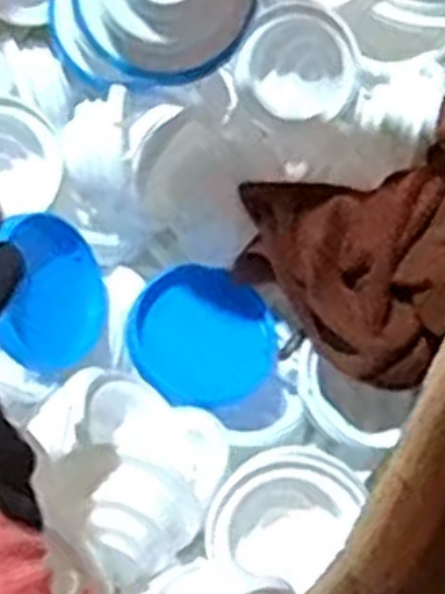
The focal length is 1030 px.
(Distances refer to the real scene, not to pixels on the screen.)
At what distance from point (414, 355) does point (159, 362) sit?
5.46 inches

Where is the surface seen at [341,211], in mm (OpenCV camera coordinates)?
(58, -42, 512)

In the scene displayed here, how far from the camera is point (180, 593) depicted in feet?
1.487

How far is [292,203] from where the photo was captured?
1.685 ft

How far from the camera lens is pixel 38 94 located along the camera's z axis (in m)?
0.569

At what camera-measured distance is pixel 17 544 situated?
274 millimetres

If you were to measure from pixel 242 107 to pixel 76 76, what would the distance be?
101 mm

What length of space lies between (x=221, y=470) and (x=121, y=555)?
0.085 meters

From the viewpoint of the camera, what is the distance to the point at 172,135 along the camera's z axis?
21.26 inches

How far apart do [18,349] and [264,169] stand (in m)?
0.156

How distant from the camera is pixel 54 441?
1.633ft

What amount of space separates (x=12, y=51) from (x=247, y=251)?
17.6 cm

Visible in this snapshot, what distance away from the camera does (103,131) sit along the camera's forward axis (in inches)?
21.23

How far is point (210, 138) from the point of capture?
0.554 meters

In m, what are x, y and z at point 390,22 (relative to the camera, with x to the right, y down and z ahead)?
(0.094, -0.156, 0.593)

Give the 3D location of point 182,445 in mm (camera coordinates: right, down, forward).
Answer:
(-21, 77, 531)

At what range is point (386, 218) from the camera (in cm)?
50.5

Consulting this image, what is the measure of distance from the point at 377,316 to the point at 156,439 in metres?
0.129
